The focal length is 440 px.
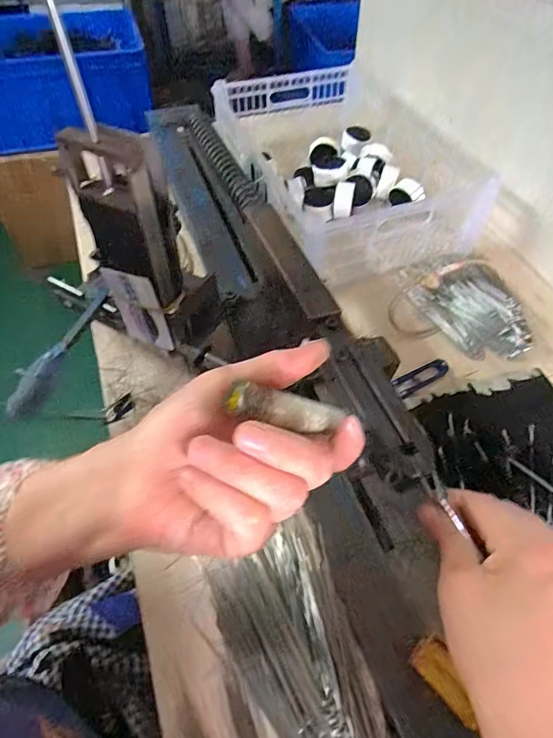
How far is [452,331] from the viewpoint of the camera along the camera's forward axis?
1.812 ft

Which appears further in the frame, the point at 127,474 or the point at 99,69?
the point at 99,69

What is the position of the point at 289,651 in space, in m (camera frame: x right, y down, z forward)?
(0.010, 0.222, 0.345)

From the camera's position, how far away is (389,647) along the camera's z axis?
0.346m

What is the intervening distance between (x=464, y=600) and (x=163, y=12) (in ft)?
8.469

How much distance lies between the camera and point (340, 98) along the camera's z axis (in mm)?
762

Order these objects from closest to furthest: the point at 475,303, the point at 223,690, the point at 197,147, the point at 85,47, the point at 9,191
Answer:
the point at 223,690, the point at 475,303, the point at 197,147, the point at 85,47, the point at 9,191

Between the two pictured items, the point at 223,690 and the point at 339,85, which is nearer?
the point at 223,690

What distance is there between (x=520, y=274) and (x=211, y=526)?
1.900 feet

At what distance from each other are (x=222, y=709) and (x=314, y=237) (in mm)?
460

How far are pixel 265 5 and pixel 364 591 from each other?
221.0 cm

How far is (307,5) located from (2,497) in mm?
2235

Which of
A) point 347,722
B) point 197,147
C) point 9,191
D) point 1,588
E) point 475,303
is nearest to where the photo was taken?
point 1,588

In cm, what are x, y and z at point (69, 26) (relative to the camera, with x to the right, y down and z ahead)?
(-60.2, -99.5, 127.5)

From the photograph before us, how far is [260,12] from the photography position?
71.14 inches

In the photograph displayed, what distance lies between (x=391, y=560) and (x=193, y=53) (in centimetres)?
271.5

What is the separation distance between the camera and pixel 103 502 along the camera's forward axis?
0.217 m

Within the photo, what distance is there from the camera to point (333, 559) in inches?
14.71

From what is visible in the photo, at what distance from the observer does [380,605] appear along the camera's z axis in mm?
355

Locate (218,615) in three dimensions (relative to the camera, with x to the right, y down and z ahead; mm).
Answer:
(-49, 206, 368)

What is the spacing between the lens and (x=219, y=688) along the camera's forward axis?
0.339 metres

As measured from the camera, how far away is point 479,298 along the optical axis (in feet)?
1.811
